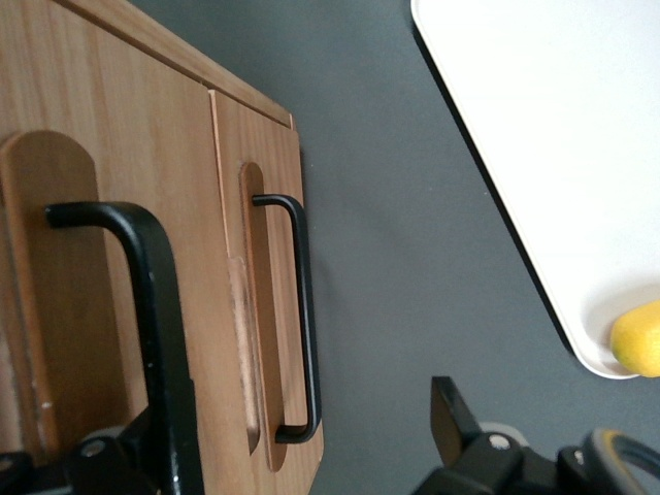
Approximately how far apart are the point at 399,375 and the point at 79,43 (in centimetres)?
35.5

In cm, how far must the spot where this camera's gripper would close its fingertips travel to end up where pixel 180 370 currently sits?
5.5

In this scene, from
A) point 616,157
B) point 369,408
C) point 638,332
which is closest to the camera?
point 638,332

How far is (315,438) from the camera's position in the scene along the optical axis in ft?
1.232

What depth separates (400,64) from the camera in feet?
1.145

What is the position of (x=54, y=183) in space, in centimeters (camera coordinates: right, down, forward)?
(-8.5, -2.0, 11.9)

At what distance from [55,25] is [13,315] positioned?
0.091 meters

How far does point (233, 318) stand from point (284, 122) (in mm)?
186

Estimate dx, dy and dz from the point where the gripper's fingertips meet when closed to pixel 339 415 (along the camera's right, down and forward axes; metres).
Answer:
(0.015, 0.120, 0.255)

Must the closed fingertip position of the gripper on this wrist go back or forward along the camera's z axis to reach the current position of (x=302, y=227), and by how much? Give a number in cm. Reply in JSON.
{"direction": "forward", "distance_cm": 9.7}

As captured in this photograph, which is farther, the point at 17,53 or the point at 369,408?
the point at 369,408

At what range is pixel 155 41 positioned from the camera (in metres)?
0.175

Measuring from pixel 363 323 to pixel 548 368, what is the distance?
172mm

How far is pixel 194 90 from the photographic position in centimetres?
20.3

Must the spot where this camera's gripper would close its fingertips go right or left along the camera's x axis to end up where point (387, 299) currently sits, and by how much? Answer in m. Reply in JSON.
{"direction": "right", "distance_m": 0.060}

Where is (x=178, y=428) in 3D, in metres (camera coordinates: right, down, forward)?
(-0.045, 0.052, 0.114)

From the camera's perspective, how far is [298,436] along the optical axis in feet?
0.870

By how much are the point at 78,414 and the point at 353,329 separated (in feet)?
0.957

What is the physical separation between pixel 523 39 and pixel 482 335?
10.11 inches

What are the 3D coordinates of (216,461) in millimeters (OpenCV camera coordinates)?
(-60, 108, 199)

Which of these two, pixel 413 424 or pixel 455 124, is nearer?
pixel 455 124

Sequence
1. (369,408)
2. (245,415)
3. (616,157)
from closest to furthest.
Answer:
(245,415), (616,157), (369,408)

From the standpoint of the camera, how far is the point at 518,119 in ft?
1.087

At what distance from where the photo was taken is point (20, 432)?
0.105 meters

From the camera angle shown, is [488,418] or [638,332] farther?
[488,418]

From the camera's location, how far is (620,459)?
9.0cm

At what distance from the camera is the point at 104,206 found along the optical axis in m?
0.112
